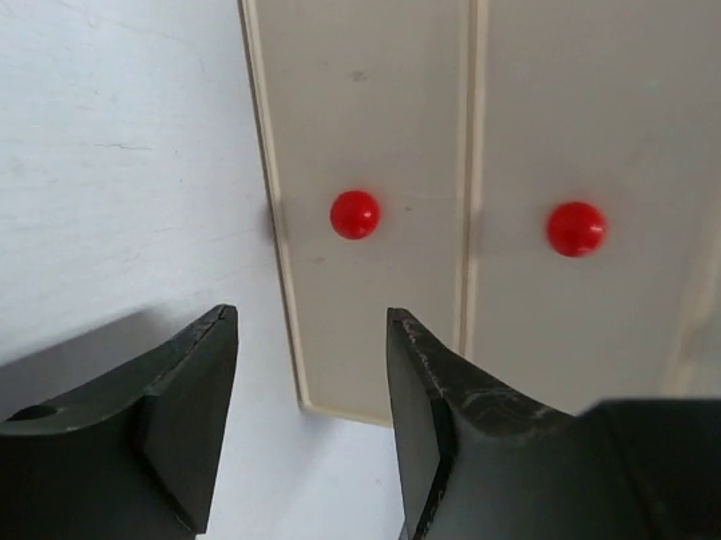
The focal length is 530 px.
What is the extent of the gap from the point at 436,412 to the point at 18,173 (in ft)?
0.307

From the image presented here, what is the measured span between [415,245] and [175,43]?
0.111 meters

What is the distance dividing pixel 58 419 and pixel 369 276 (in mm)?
159

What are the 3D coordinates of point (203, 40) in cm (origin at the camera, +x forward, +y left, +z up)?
(15.9, 4.9, 7.2)

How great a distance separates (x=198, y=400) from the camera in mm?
105

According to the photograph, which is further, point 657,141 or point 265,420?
point 265,420

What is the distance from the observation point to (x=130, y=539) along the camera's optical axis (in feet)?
0.239

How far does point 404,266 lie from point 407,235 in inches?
0.54

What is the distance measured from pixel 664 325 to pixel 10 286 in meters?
0.206

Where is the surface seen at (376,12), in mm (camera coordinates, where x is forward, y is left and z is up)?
(172, -5, 85)

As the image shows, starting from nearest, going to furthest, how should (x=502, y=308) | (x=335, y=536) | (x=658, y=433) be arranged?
1. (x=658, y=433)
2. (x=502, y=308)
3. (x=335, y=536)

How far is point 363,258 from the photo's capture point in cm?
21.7

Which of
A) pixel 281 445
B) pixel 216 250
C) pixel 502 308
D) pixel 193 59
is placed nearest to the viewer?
pixel 193 59

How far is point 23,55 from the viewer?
10.0cm

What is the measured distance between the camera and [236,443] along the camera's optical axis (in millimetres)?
204

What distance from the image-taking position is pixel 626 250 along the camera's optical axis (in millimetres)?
187

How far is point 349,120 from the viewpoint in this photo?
0.191 m

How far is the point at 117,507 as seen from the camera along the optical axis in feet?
0.219

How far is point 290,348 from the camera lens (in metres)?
0.249

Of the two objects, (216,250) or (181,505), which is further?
(216,250)

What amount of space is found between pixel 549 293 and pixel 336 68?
4.50 inches

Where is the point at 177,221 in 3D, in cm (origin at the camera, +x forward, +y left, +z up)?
(15.5, 5.5, 1.5)

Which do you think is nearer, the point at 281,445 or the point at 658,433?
the point at 658,433
